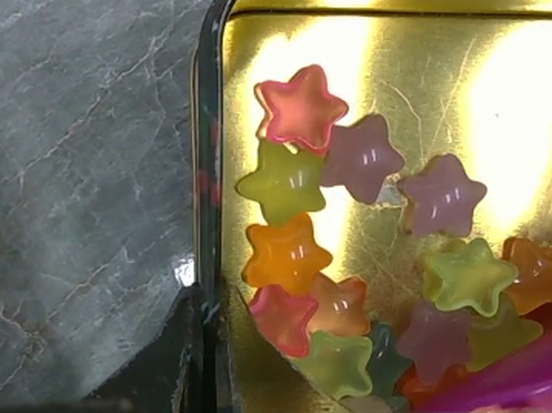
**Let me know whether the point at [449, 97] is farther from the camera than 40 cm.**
nope

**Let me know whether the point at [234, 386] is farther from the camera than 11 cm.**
nope

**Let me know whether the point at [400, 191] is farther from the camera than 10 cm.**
yep

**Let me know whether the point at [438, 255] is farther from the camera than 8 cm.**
yep

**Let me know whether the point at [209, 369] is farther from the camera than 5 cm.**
yep

